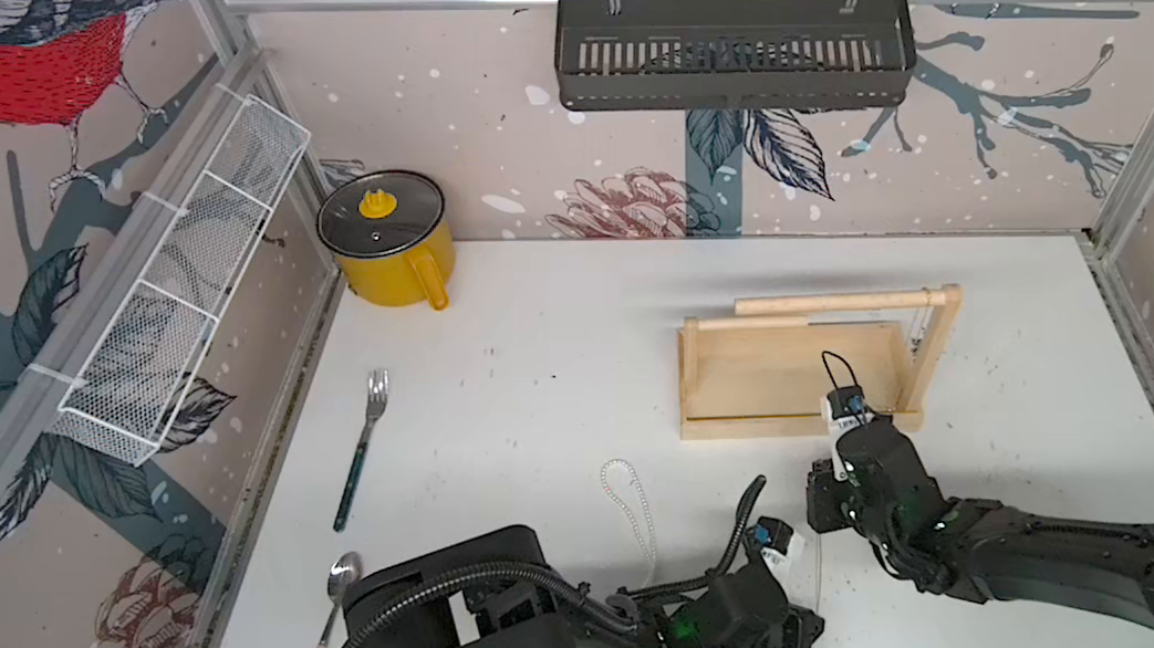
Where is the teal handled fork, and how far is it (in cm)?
(378, 380), 105.5 cm
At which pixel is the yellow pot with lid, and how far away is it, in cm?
(391, 236), 107.7 cm
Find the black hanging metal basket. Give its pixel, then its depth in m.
(664, 51), 1.077 m
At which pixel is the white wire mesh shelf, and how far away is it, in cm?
(130, 388), 80.1 cm
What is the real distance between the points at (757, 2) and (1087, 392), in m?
0.656
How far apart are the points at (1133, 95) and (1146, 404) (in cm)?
41.1
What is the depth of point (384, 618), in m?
0.478
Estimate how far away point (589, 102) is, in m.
0.924
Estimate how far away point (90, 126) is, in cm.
77.4
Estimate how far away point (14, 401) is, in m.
0.629
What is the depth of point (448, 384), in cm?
106.6
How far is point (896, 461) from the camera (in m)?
0.704
